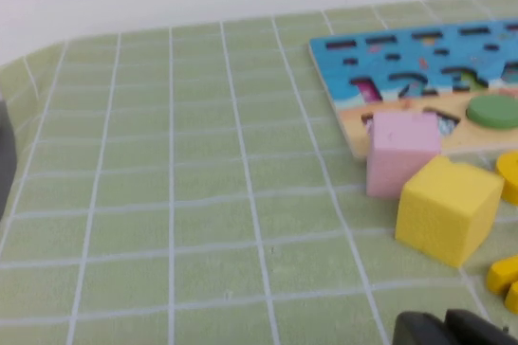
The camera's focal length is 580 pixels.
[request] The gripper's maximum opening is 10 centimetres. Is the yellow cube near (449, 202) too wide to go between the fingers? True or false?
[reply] False.
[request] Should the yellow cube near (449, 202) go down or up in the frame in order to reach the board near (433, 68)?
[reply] Up.
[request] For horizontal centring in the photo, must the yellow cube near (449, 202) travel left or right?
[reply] Left.
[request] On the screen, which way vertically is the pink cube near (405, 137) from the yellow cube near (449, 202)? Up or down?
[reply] Up.
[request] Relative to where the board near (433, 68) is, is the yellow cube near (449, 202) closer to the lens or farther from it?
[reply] Closer.
